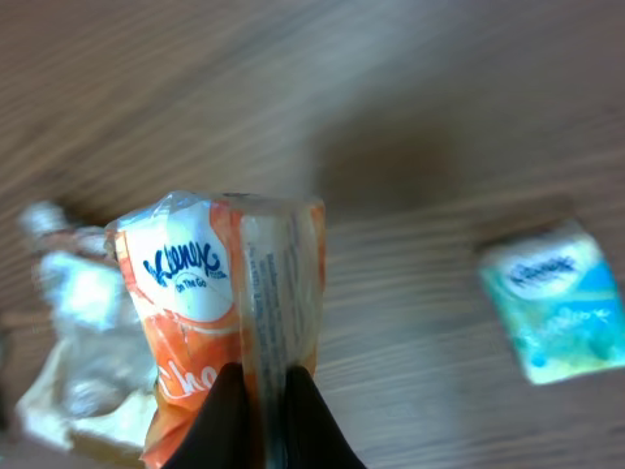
- Tell me: the spot at (396, 362) or the spot at (51, 425), which is nearer the camera?
- the spot at (396, 362)
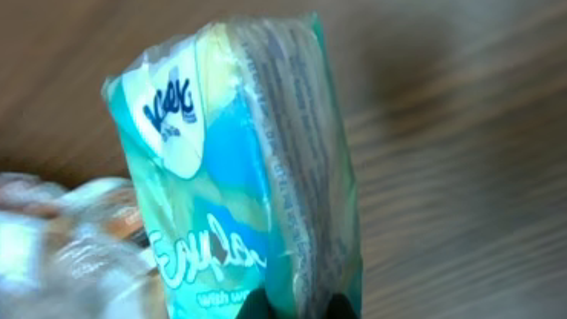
- Tell me: the spot at (0, 296) or the spot at (439, 256), which is nearer the camera?
- the spot at (439, 256)
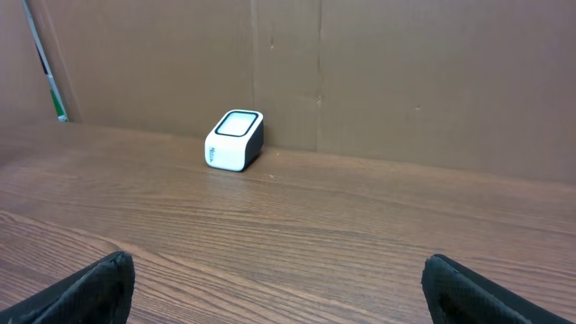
- Tell me: the spot at (204, 183) or the spot at (447, 280), which is nearer the camera?
- the spot at (447, 280)
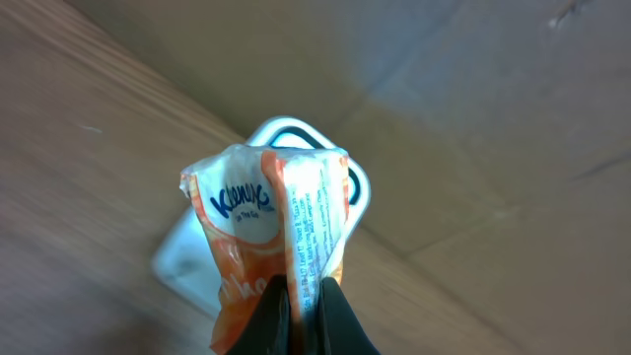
- Tell me: the spot at (325, 336) or the spot at (332, 119), which is nearer the camera?
- the spot at (325, 336)
